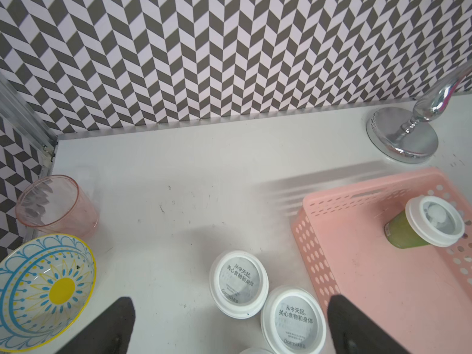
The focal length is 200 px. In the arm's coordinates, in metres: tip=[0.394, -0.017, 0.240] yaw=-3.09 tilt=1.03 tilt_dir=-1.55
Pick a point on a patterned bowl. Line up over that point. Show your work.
Patterned bowl: at (37, 293)
Where the gripper would land: (208, 311)
Gap right in the picture: about -0.231 m
Gap up in the picture: about 0.019 m
Picture right, in the arm's axes = (cos(yaw), sin(yaw)) = (cos(-3.09), sin(-3.09)) = (-0.999, -0.052)
Picture up, in the arm's axes = (-sin(yaw), cos(yaw)) = (0.052, -0.999)
Move = gap right * picture right + gap up * picture up = -0.231 * (-0.999, -0.052) + 0.019 * (0.052, -0.999) = (0.232, -0.007) m
New position = tip + move = (0.394, -0.017) + (0.232, -0.007) = (0.626, -0.024) m
Distance to move = sqrt(0.232^2 + (-0.007)^2) = 0.232 m
Lined up to begin with (within 0.02 m)? 0.232 >= 0.02, so no
